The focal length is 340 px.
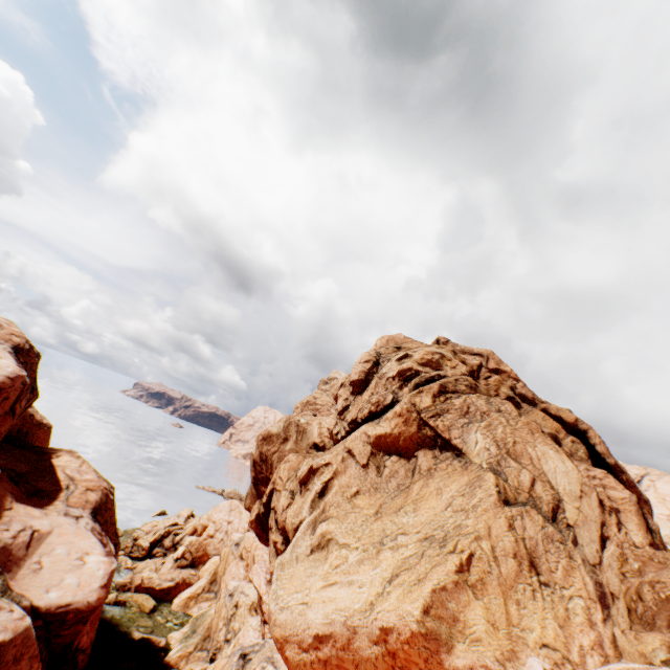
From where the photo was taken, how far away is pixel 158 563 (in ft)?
148

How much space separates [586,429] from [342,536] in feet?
84.0

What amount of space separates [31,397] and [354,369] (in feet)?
93.6

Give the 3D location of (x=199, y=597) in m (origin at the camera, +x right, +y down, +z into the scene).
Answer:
(-16.38, 31.68, 40.47)

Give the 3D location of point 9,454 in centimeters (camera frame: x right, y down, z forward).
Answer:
(-2411, 889, 2484)

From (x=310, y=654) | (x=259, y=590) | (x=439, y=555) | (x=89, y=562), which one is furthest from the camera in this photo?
(x=259, y=590)

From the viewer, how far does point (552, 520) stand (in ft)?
67.3

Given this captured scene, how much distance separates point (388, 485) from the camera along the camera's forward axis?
895 inches

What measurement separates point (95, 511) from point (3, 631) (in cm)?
1135

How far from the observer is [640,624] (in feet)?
58.3

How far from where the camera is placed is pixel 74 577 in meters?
19.7

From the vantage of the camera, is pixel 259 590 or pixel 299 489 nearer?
pixel 299 489

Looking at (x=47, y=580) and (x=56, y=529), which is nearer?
(x=47, y=580)

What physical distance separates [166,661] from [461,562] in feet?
98.5

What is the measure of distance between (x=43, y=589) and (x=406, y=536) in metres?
20.3

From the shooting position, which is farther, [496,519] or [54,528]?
[54,528]

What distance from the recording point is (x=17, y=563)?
18656 mm

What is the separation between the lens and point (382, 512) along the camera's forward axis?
68.6ft

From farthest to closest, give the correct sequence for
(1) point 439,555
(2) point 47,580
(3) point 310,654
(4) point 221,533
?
(4) point 221,533
(2) point 47,580
(1) point 439,555
(3) point 310,654

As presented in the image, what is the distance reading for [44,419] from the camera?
37.2m

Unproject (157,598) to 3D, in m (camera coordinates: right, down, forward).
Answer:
(-21.04, 31.22, 39.72)

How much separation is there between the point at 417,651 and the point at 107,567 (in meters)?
19.2

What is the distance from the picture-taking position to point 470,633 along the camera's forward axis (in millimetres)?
15312
